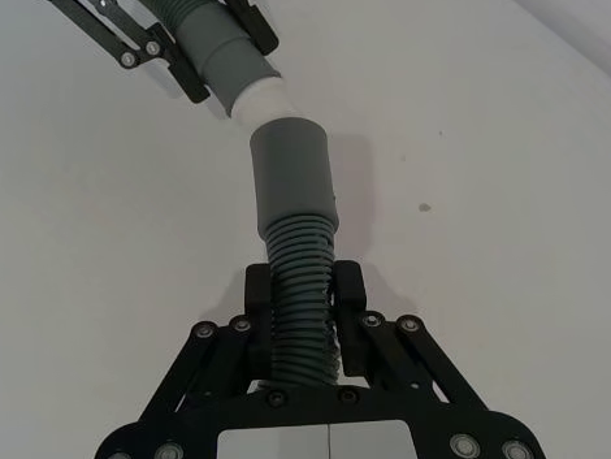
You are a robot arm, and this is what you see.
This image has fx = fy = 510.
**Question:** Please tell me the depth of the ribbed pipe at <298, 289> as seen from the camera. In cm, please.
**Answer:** 16.6 centimetres

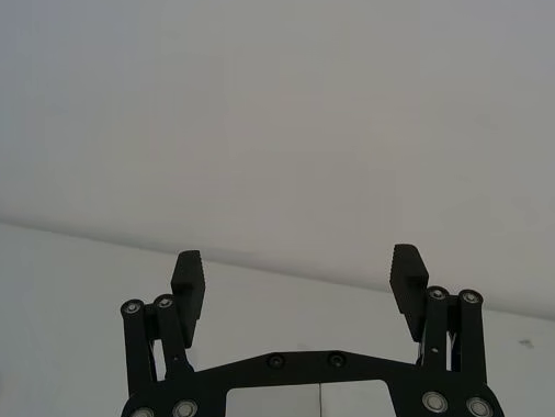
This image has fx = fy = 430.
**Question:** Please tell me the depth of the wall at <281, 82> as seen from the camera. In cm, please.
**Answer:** 36.6 centimetres

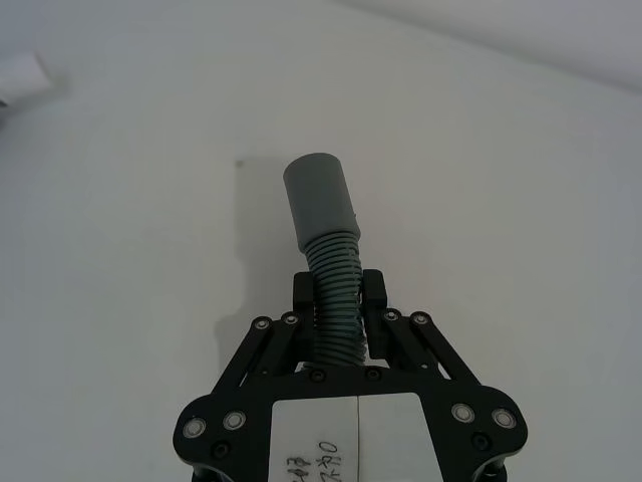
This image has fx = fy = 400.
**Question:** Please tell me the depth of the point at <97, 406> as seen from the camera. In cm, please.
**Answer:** 17.2 centimetres

